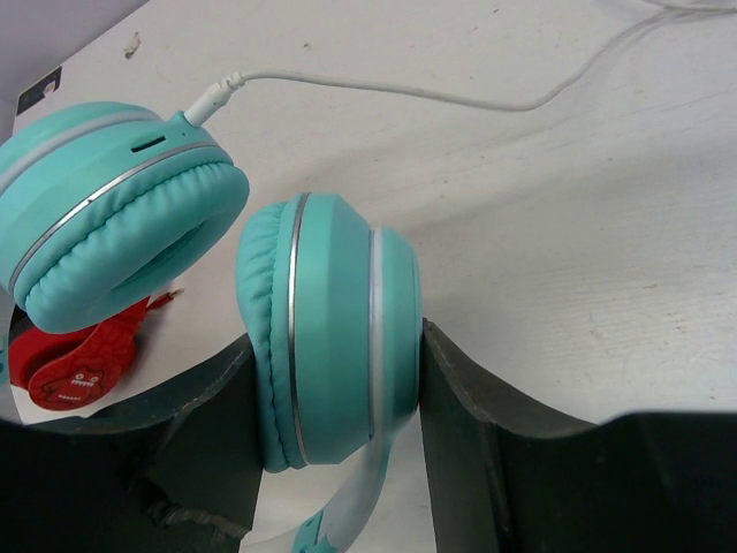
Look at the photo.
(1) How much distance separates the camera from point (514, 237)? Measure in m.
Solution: That's 0.245 m.
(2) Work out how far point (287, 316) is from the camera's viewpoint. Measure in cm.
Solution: I'd estimate 11.0 cm.
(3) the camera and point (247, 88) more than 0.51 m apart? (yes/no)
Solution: No
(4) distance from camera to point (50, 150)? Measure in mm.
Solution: It's 121 mm away.
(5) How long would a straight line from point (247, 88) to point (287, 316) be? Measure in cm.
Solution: That's roughly 33.6 cm.
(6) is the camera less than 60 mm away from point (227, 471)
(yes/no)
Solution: No
